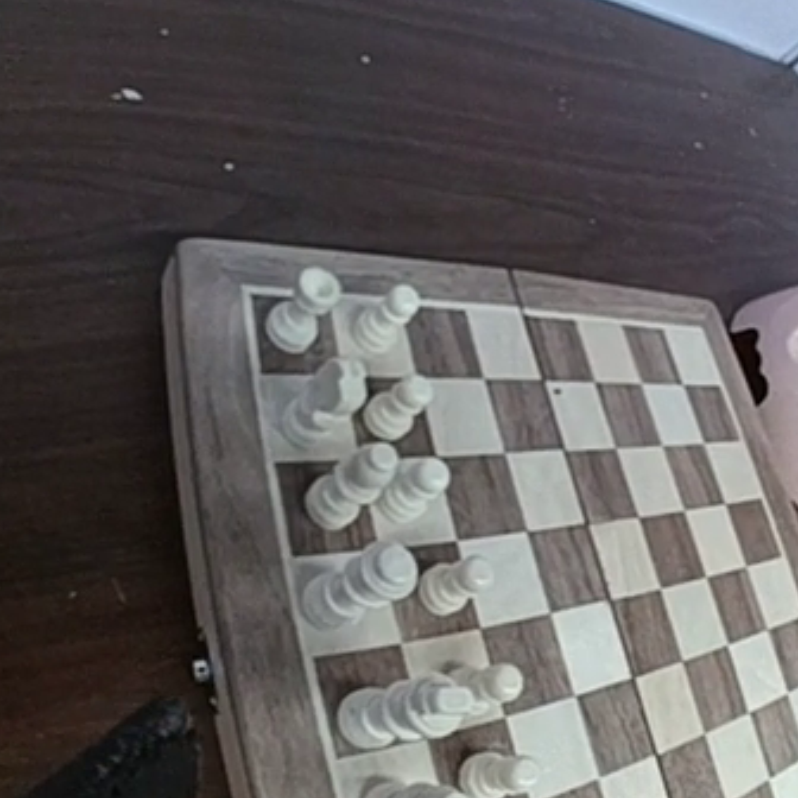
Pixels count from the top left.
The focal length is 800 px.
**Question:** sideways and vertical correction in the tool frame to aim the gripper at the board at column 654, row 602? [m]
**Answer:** right by 0.051, then down by 0.129

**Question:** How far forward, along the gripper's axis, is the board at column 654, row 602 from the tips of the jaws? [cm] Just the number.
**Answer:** 16.8

